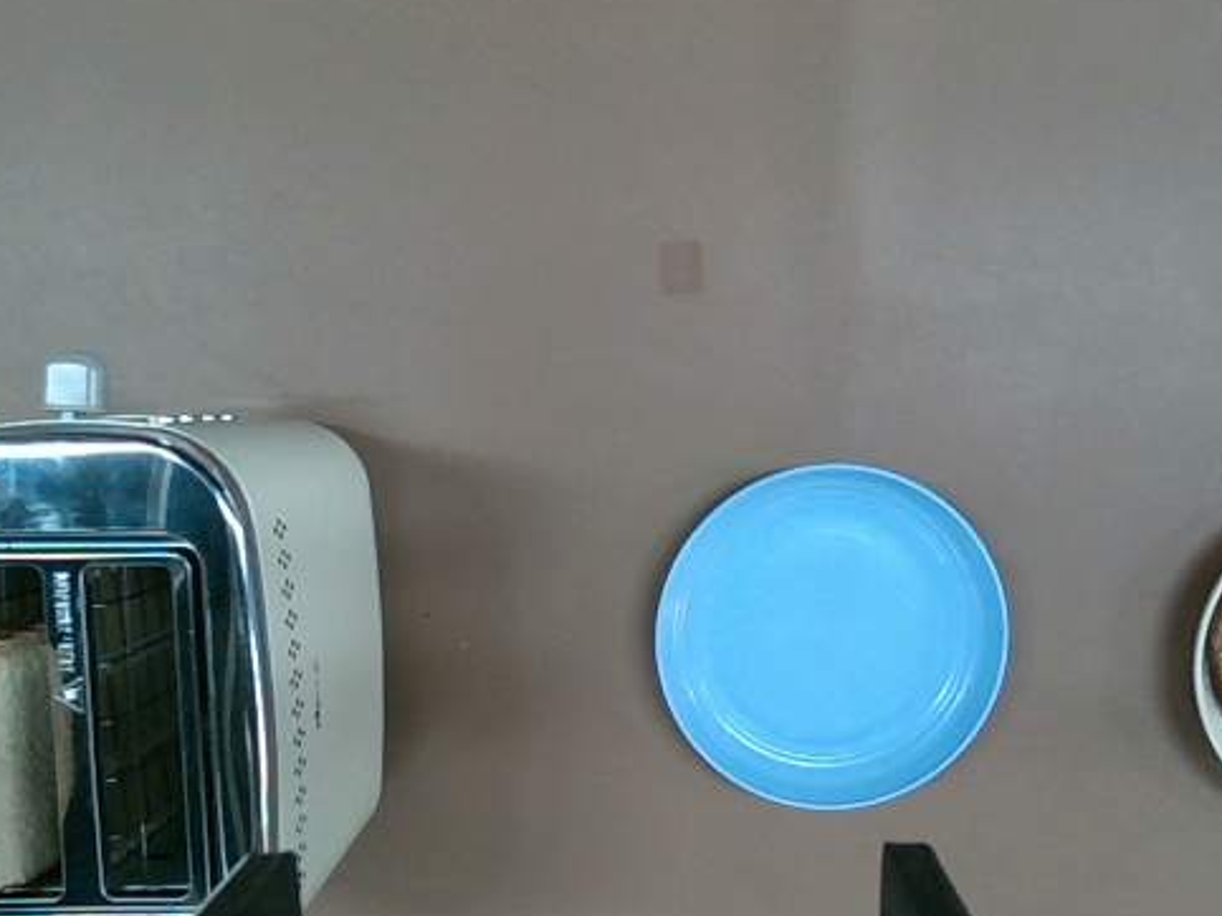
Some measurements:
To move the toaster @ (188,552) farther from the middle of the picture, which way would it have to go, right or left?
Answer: left
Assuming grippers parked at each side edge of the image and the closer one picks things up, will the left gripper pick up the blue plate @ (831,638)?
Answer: no
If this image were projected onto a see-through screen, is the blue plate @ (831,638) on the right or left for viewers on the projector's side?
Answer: right
